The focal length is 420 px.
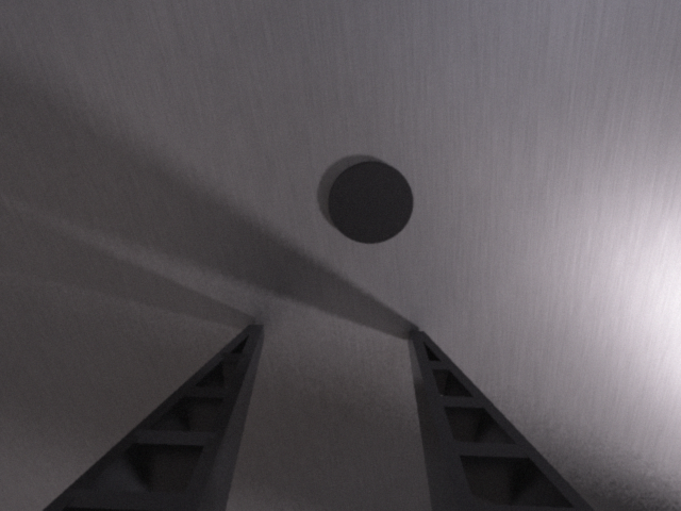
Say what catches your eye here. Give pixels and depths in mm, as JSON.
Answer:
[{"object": "coin", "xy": [370, 202], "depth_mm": 114}]

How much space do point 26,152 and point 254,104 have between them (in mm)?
65

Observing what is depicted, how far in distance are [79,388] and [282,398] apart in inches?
2.90

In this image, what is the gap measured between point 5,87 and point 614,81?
15.1cm

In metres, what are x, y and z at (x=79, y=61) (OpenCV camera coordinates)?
(-0.064, -0.048, 0.103)

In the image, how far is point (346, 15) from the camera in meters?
0.096

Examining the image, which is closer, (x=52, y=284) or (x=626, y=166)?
(x=626, y=166)

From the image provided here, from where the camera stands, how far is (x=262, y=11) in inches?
3.80

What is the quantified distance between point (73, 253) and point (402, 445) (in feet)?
0.429

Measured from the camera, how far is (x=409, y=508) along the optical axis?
17.4 cm

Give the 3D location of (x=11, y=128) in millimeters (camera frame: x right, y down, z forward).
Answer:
(-87, -34, 111)

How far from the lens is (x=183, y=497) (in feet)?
0.248

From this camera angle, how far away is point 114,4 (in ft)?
0.319

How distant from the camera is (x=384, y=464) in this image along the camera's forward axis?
0.163m

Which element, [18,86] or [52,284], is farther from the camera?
[52,284]

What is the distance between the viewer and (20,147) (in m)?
0.113

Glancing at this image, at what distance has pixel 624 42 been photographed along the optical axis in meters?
0.097

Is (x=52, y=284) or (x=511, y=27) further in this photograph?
(x=52, y=284)
